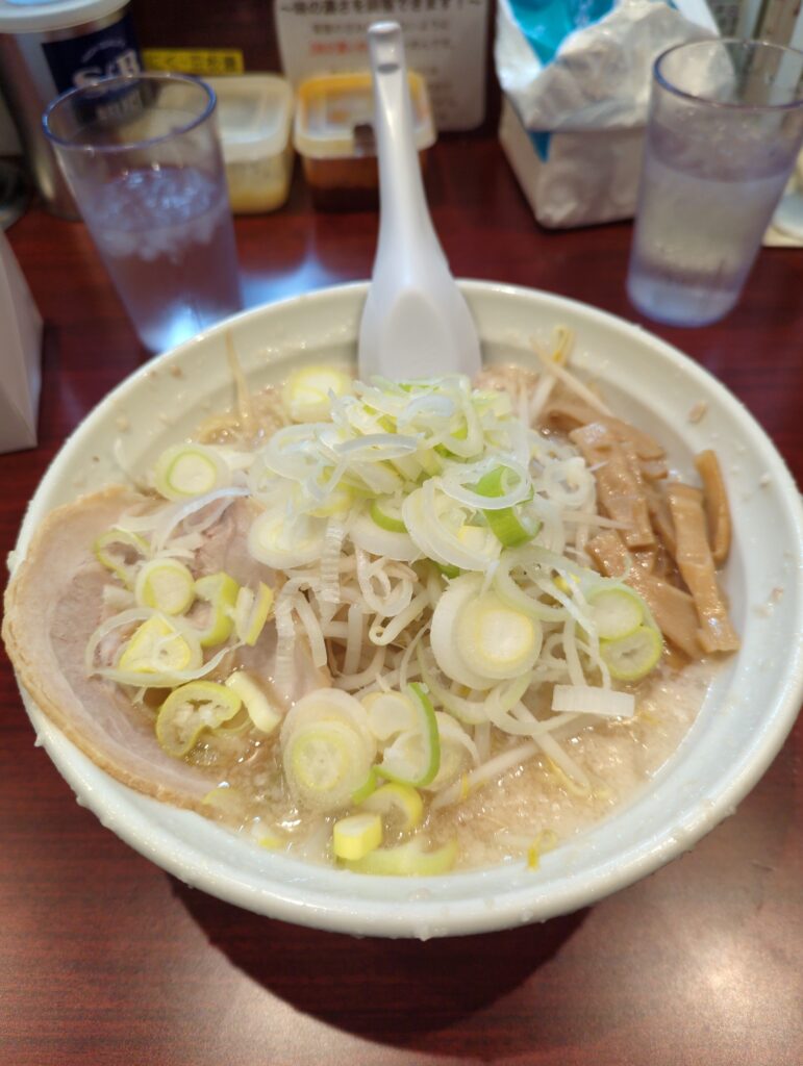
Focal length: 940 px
How far is the spot at pixel (167, 686) from the clear plastic container near (349, 136)?
Options: 30.6 cm | 16.9 cm | 99.3 cm | 55.1 cm
30.6 cm
What is the depth value of the clear plastic container near (349, 136)?
Options: 23.0 cm | 46.3 cm | 32.6 cm
46.3 cm
How far is the drinking glass near (151, 197) to the spoon handle near (398, 152)?
Options: 22.4 cm | 10.3 cm
10.3 cm
How far from the camera would you say the sliced green onion near (407, 860) is?
Options: 25.3 cm | 44.0 cm
25.3 cm
Any idea how far the white plastic spoon near (406, 247) is from the sliced green onion near (407, 860)?
Options: 39.0 cm | 12.5 cm | 7.1 cm | 22.1 cm
22.1 cm
